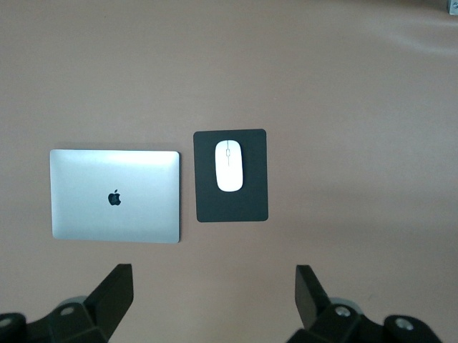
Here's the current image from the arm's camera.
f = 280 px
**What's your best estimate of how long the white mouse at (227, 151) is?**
around 113 millimetres

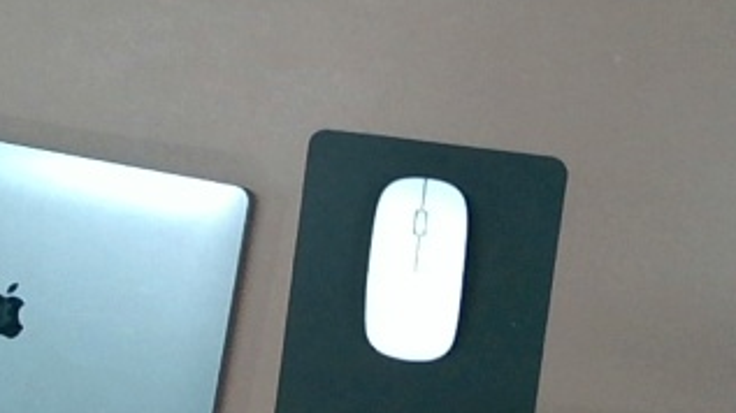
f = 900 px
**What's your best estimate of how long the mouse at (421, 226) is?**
around 116 millimetres

